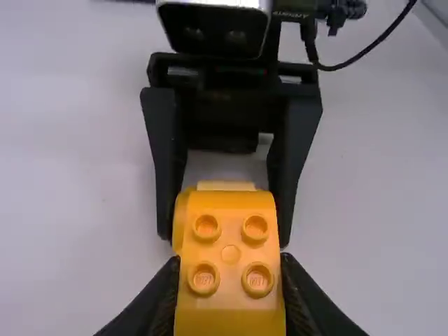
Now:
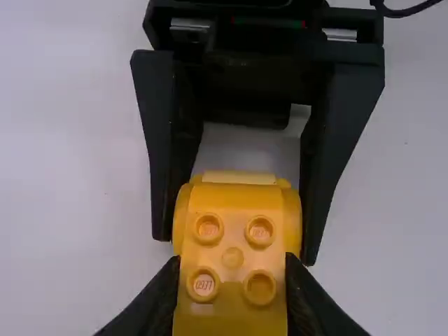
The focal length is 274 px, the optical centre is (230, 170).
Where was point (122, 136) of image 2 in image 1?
[116, 161]
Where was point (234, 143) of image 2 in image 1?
[213, 166]
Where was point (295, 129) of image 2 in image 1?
[261, 154]
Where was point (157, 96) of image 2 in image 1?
[160, 119]
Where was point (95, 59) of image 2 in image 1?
[89, 101]
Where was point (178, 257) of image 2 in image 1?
on the gripper
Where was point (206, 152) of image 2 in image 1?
[191, 173]
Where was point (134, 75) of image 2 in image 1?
[142, 104]
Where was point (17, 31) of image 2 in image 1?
[15, 77]
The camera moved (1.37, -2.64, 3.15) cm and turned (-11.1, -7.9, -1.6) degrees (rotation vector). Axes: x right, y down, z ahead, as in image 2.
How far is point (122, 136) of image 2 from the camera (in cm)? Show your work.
In image 1: (116, 161)
Lens distortion: small
Corrected for the turn = (116, 161) rotated by (11.1, 7.9, 1.6) degrees = (157, 106)
Parallax in x = 157 − 122 = 35 px
Pixels from centre = 157 − 230 = -73 px
Depth = (focal length × move right − pixels from centre × move ahead) / parallax = (274 × 1.37 − (-73) × 3.15) / 35 = (375.38 − (-229.95)) / 35 = 605.33 / 35 = 17.3 cm
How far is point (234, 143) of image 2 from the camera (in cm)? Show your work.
In image 1: (213, 166)
Lens distortion: small
Corrected for the turn = (213, 166) rotated by (11.1, 7.9, 1.6) degrees = (252, 112)
Parallax in y = 112 − 143 = -31 px
Pixels from centre = 112 − 170 = -58 px
Depth = (focal length × move down − pixels from centre × move ahead) / parallax = (274 × (-2.64) − (-58) × 3.15) / (-31) = (-723.36 − (-182.7)) / (-31) = -540.66 / (-31) = 17.4 cm
